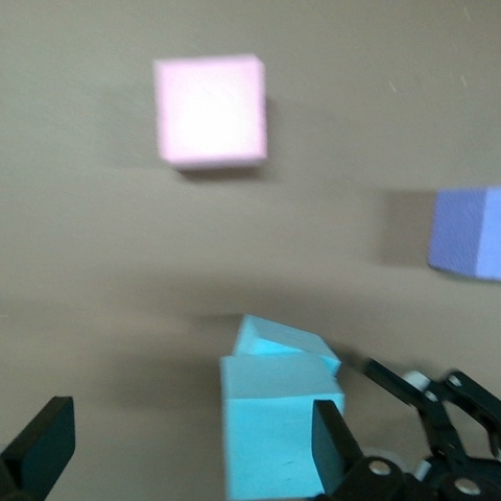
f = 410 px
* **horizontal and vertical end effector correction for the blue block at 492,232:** 182 mm right / 69 mm up.
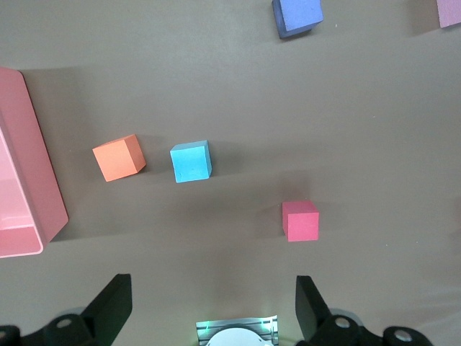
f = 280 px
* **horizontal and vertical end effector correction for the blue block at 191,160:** 62 mm left / 61 mm up.
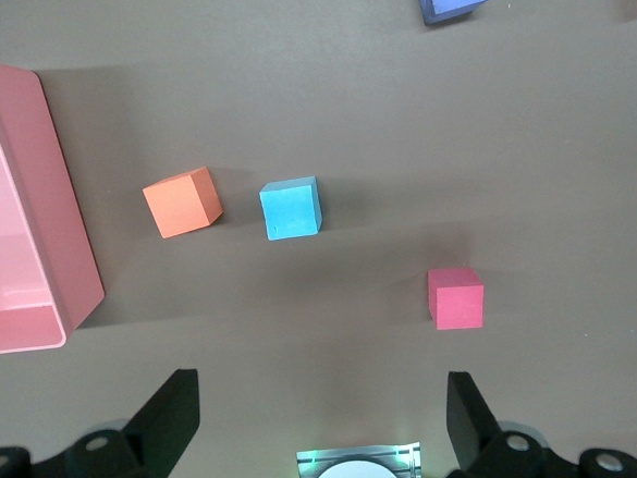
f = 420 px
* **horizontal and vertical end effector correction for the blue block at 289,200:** 62 mm left / 57 mm up.
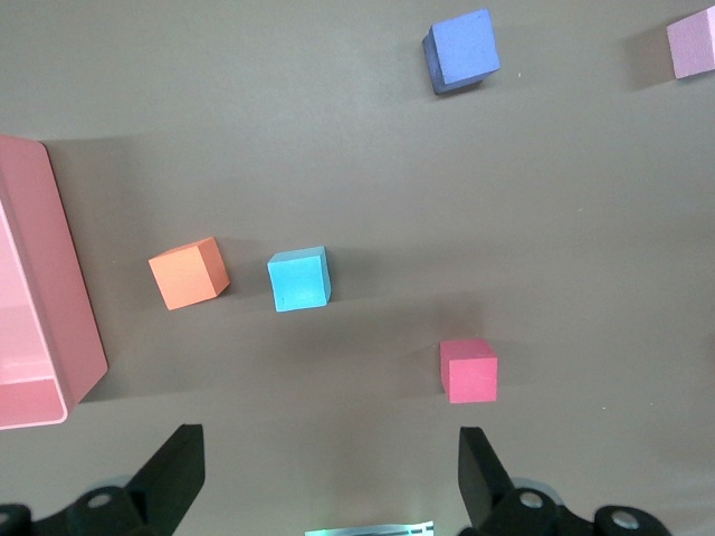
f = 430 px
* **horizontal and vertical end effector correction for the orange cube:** 182 mm left / 34 mm up.
